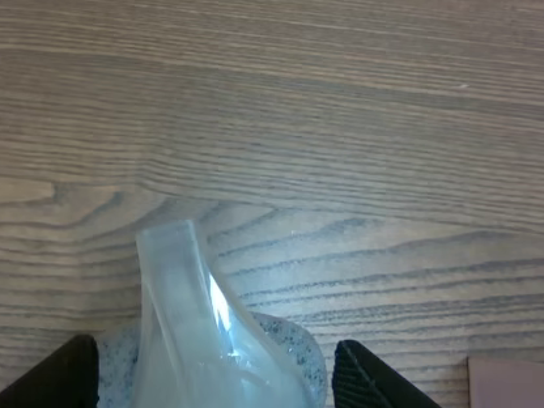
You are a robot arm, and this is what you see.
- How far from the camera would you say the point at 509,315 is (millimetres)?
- The camera is 271 millimeters from the point at 509,315.
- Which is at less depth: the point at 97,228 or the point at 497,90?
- The point at 97,228 sits closer.
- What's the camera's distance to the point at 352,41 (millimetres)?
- 305 millimeters, roughly.
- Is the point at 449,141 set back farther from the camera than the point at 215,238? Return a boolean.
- true
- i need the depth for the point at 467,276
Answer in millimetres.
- Roughly 273 millimeters from the viewpoint.
